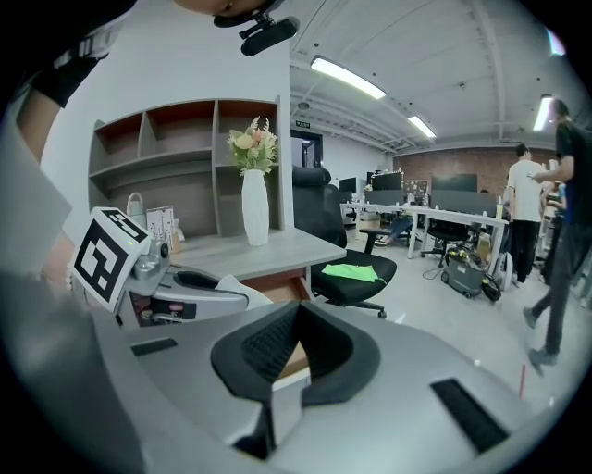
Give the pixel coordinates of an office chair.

(351, 259)

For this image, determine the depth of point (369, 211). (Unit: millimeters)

2739

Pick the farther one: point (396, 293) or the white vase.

point (396, 293)

